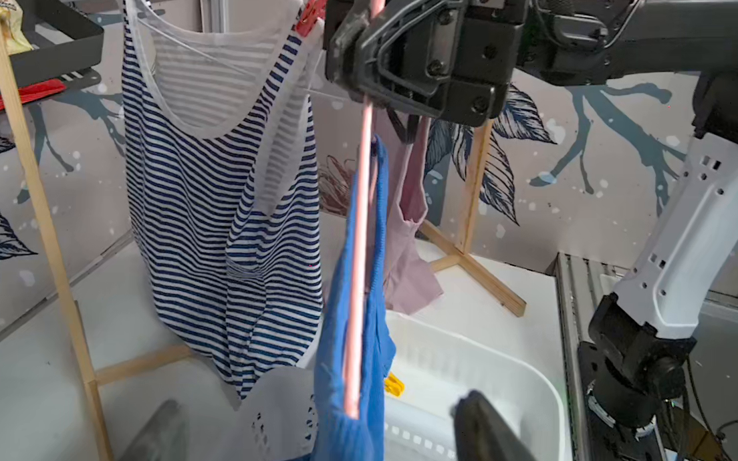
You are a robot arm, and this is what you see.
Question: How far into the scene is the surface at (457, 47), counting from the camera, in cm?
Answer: 21.7 cm

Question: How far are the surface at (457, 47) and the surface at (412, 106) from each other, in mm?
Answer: 41 mm

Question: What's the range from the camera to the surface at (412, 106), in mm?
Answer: 203 mm

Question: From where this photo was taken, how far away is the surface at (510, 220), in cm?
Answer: 90.1 cm

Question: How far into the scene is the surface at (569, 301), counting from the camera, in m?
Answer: 0.793 m

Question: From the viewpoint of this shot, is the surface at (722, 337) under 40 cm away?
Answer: No

